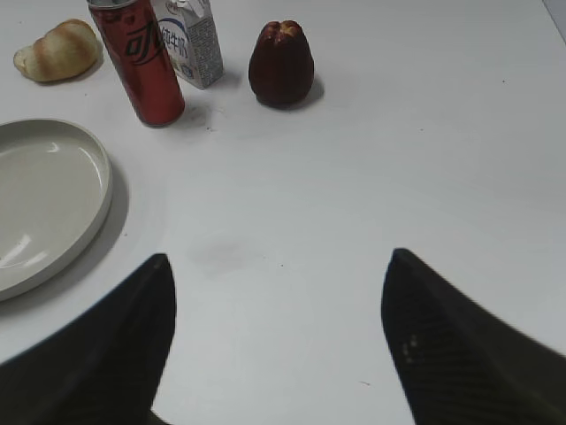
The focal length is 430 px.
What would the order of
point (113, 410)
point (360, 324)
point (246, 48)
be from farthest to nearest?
point (246, 48), point (360, 324), point (113, 410)

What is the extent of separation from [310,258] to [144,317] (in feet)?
0.940

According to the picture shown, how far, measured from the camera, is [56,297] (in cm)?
37.6

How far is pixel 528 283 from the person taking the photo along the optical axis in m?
0.348

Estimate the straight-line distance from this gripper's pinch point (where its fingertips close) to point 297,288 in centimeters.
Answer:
24.6

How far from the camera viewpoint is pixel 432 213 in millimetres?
394

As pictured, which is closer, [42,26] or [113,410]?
[113,410]

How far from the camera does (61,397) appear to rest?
0.062 metres

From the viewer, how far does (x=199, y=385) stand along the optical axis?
321mm

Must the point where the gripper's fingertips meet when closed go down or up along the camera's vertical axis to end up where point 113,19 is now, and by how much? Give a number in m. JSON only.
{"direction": "up", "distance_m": 0.183}

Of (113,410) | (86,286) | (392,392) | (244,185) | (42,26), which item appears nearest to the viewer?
(113,410)

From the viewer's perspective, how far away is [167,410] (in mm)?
313

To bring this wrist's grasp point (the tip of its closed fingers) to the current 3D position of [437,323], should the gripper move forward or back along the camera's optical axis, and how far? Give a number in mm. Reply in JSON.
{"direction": "back", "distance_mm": 35}

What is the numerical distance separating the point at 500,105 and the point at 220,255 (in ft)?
1.100

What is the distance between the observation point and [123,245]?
0.402 metres

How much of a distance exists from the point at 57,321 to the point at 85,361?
0.338 metres

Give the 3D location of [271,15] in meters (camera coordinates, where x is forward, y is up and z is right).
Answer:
(0.613, 0.254, -0.019)

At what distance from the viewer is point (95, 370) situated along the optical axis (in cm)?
7.3

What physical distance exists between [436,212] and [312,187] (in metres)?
0.117

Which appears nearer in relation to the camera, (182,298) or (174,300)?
(174,300)

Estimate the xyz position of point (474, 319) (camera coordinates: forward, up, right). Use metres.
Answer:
(0.084, -0.023, 0.036)

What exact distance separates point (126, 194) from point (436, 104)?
34.2cm

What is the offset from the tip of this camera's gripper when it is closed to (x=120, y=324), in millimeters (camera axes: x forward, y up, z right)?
(-36, 1, -31)

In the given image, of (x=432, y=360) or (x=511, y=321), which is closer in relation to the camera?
(x=432, y=360)

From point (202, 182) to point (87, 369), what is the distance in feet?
1.229

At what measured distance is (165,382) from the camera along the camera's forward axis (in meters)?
0.325

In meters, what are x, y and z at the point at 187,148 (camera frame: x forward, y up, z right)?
(0.470, 0.052, -0.105)
